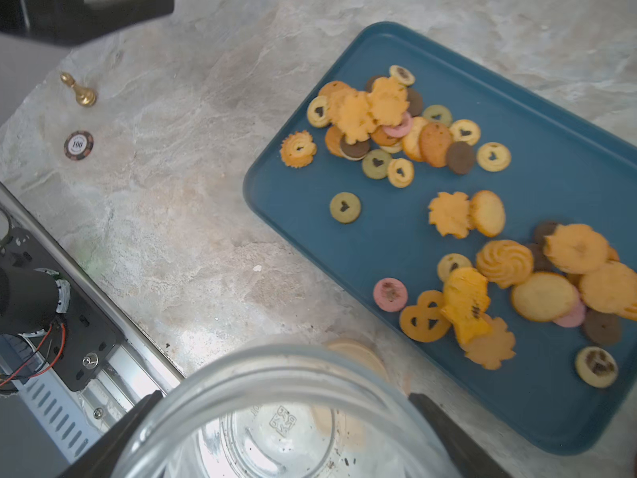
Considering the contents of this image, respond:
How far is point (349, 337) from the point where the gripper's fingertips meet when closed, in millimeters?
185

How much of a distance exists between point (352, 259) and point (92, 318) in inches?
11.30

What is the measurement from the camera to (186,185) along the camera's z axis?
1.013 feet

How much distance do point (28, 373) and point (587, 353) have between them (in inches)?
21.58

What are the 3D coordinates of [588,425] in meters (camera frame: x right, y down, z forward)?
(0.224, 0.146, 0.249)

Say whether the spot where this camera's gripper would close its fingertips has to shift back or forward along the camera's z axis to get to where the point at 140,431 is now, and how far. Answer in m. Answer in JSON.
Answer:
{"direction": "back", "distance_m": 0.025}

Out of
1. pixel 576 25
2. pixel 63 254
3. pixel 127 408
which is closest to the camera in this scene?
pixel 127 408

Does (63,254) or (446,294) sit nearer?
(446,294)

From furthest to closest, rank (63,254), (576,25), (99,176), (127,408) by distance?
(576,25)
(99,176)
(63,254)
(127,408)

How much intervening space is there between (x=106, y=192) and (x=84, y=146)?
0.08m

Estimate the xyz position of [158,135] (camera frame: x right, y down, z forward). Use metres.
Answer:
(-0.206, -0.123, 0.327)

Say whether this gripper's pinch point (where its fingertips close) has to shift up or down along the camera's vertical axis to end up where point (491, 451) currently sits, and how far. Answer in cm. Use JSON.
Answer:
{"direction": "down", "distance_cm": 11.8}

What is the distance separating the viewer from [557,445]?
0.25 metres

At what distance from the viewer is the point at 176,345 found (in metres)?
0.27

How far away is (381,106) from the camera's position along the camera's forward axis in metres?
0.28

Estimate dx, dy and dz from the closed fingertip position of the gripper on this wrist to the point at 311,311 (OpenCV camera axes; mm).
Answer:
(3, 15, 182)

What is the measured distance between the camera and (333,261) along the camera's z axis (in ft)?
0.93

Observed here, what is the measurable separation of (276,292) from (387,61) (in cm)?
28.5

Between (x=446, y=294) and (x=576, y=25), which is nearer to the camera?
(x=446, y=294)

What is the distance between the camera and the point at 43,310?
0.24m

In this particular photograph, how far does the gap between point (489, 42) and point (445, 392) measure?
36.0 centimetres

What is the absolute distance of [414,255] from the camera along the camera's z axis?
28.3 centimetres

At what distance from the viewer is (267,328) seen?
269mm

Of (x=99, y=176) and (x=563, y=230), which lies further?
(x=99, y=176)

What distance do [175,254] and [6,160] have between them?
296 millimetres

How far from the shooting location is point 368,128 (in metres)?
0.29

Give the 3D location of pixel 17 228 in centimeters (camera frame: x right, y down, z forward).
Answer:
(-37.7, -1.3, 29.0)
